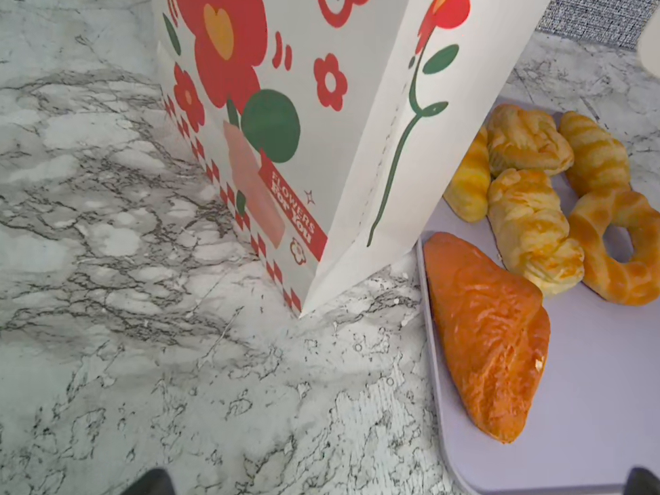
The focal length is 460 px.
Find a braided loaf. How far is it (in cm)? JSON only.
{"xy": [536, 232], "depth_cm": 37.3}
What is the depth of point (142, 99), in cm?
36.8
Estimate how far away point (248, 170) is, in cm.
28.5
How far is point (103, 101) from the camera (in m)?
0.35
